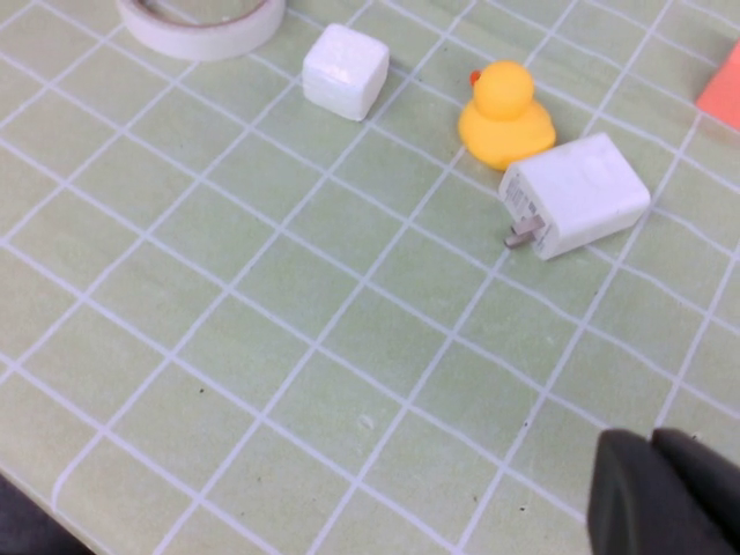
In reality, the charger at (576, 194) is 6.2 centimetres wide.
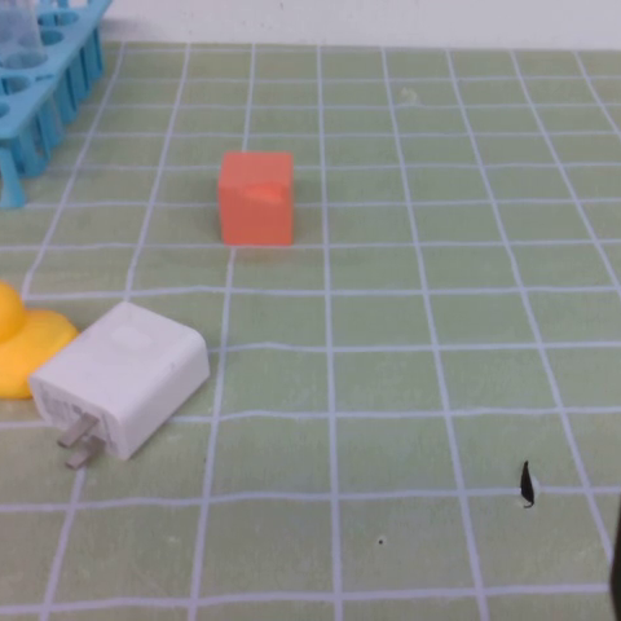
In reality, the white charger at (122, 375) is 6.7 centimetres wide.
